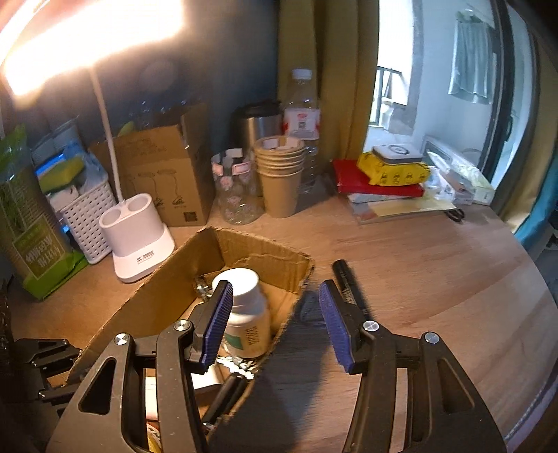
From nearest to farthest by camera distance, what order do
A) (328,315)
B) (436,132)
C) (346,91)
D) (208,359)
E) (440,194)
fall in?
1. (208,359)
2. (328,315)
3. (346,91)
4. (440,194)
5. (436,132)

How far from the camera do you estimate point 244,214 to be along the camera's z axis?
1.064 feet

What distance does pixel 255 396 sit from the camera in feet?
0.498

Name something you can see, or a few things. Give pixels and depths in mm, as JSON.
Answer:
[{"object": "black flashlight", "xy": [345, 282], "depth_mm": 229}, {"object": "bottle", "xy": [244, 314], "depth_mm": 149}]

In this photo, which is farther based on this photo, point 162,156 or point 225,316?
point 162,156

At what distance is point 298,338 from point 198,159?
27.5 cm

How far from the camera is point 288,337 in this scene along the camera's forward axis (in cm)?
19.9

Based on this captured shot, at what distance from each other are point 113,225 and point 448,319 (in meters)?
0.455

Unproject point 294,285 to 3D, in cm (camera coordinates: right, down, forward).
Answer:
(2.0, 6.2, 22.6)

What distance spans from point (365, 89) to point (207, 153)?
1.024 ft

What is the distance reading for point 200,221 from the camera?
333 mm

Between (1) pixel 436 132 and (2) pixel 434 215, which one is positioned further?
(1) pixel 436 132

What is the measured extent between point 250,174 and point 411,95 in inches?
86.74

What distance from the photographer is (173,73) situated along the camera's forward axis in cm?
25.4

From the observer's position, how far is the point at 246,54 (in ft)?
0.865

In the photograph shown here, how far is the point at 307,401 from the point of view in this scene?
14.6cm

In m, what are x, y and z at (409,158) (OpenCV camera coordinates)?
(0.239, -0.125, 0.317)

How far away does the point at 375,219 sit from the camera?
1.103ft
